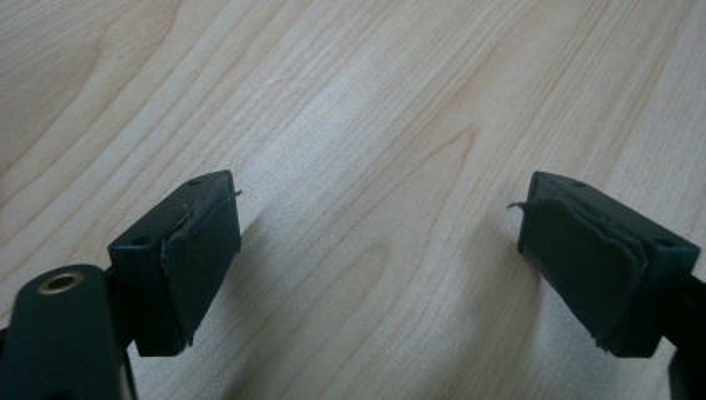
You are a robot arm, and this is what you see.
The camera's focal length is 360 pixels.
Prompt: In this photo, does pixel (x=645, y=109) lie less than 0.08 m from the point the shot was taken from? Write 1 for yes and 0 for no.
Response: 0

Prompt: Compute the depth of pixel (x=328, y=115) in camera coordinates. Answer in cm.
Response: 11.9 cm.

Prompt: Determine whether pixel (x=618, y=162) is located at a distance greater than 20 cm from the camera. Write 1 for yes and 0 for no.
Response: 0

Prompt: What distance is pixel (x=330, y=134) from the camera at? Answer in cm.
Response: 11.6 cm.

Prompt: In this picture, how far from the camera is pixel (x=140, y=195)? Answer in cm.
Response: 10.6 cm.

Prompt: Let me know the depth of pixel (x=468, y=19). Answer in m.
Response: 0.138 m.

